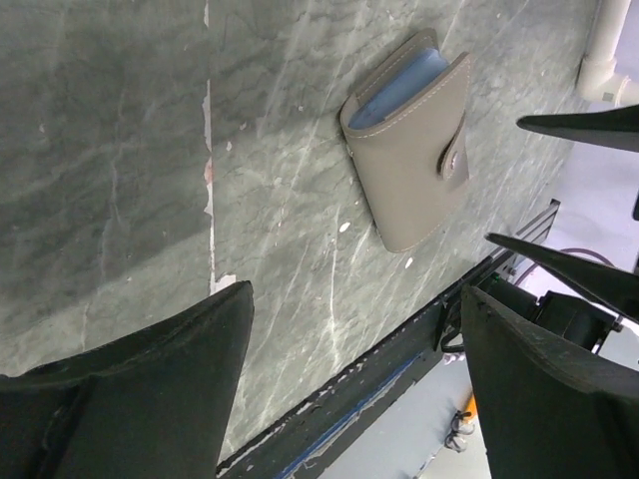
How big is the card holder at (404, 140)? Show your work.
Actual span ≈ 12.0 cm
Edges: (402, 251), (406, 43)
Span in pixels = √((406 - 402)² + (251 - 43)²) = 208 px
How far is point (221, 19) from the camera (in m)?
0.14
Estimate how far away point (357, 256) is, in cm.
27.3
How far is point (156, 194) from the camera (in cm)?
14.5
